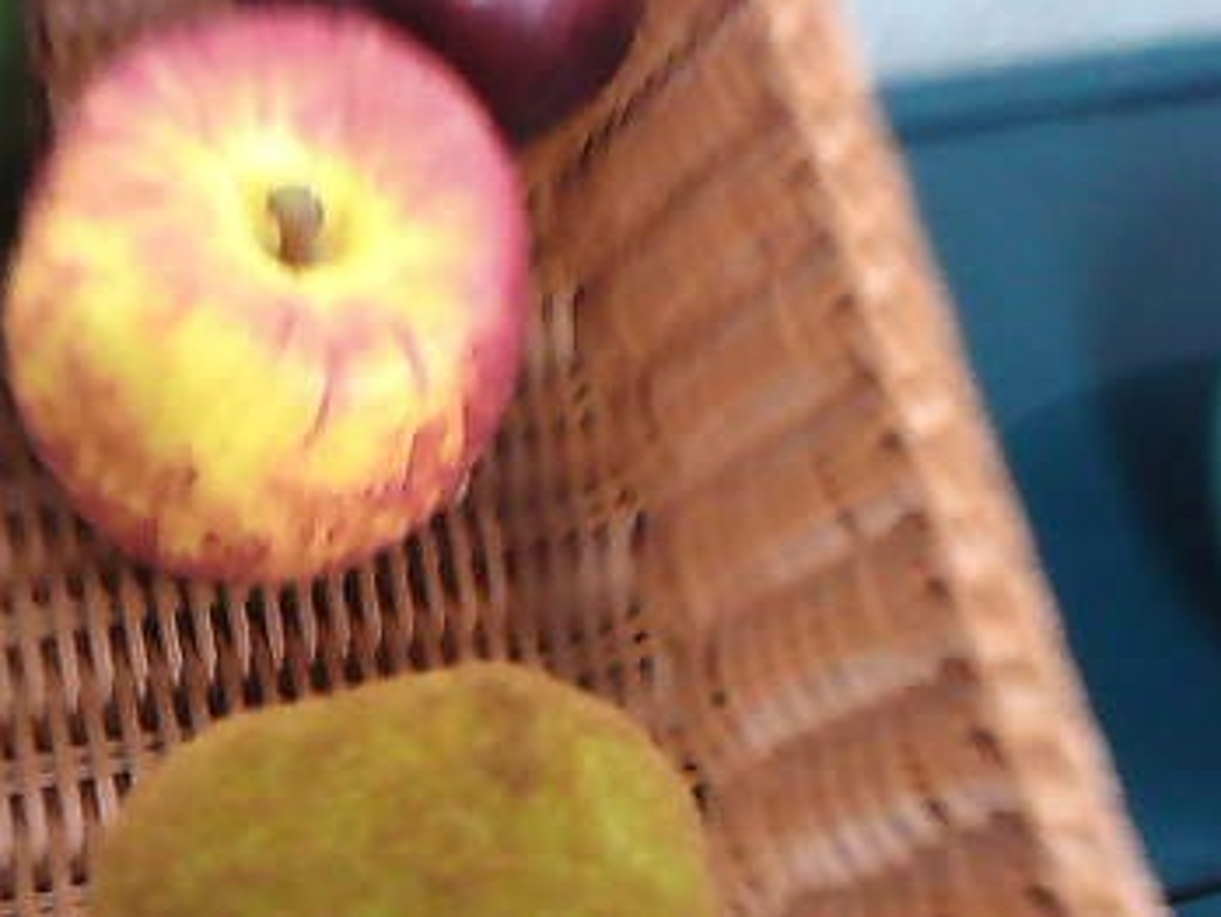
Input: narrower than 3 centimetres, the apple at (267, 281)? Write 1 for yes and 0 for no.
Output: 0
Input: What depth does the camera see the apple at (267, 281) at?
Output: 190 millimetres.
